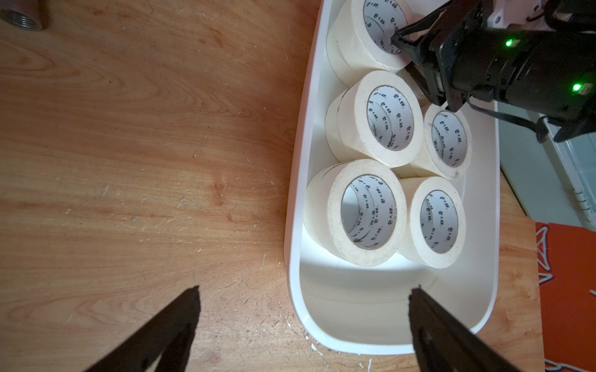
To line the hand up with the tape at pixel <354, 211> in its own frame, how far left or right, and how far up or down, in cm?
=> 8.0 cm to the right; 9.0 cm down
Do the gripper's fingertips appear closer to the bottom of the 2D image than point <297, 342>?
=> no
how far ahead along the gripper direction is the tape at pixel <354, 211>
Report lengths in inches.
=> roughly 7.7 in
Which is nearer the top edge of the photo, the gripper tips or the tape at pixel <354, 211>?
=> the tape at pixel <354, 211>
